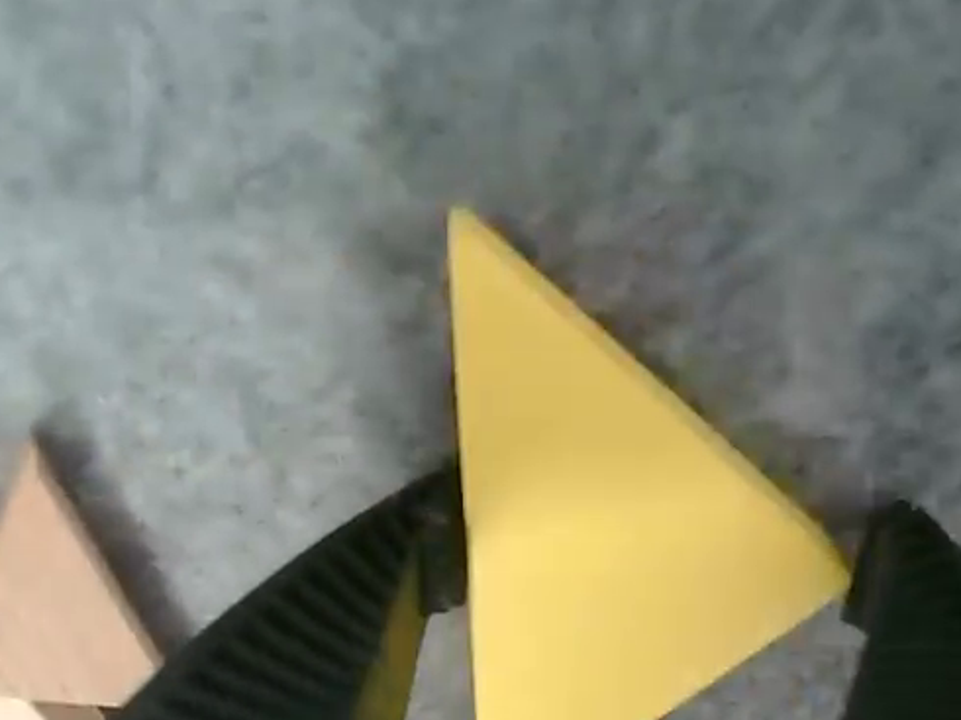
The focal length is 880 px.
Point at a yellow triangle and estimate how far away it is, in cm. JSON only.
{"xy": [638, 560], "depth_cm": 10.9}
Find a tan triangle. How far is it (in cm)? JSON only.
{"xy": [46, 628], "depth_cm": 11.7}
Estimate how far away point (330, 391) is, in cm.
10.6
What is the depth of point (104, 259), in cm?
9.9
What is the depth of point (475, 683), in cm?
12.3
